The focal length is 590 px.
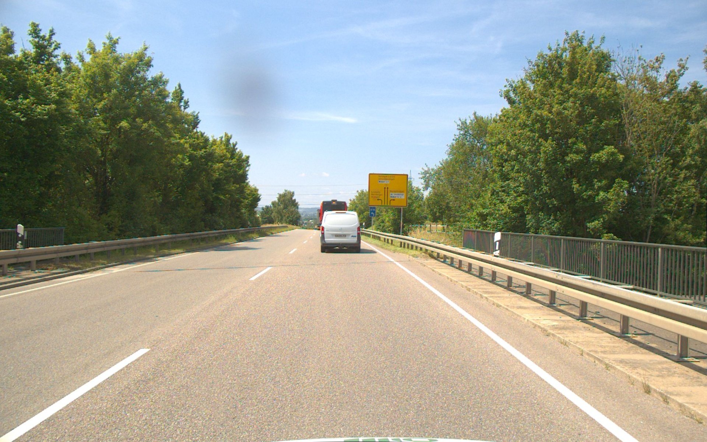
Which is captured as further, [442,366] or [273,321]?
[273,321]

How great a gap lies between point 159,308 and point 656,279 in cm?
910

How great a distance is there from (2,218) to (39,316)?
13.6m

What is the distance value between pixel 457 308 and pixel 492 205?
1902cm

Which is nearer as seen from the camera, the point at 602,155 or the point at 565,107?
the point at 602,155

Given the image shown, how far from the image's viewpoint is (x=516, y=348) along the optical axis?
23.5ft

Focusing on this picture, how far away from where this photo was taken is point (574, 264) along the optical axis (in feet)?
49.6

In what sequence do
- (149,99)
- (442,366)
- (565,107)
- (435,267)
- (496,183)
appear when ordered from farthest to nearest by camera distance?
(496,183) → (149,99) → (565,107) → (435,267) → (442,366)

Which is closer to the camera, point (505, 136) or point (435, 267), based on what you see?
point (435, 267)

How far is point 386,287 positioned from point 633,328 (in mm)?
6271

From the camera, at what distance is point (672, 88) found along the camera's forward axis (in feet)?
83.8

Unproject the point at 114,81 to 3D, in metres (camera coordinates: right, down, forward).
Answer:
(-11.88, -6.27, 28.82)

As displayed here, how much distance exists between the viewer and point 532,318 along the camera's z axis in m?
9.00

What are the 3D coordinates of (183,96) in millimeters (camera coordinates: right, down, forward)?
(-12377, -8119, 41852)

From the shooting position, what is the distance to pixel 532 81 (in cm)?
2531

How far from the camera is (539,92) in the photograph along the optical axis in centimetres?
2317

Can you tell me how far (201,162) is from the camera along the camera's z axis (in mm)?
40912

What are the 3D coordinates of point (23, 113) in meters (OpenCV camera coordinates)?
(-11.26, -3.31, 19.93)

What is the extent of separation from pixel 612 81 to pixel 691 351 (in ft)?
73.2

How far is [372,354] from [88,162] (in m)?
25.4

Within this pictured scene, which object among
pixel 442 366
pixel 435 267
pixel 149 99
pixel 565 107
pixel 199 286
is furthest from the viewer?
pixel 149 99

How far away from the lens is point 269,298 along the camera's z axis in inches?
452

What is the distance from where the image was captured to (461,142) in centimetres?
3626
